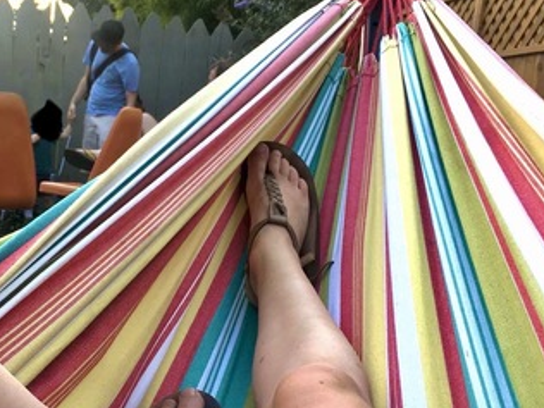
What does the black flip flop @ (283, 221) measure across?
0.3 ft

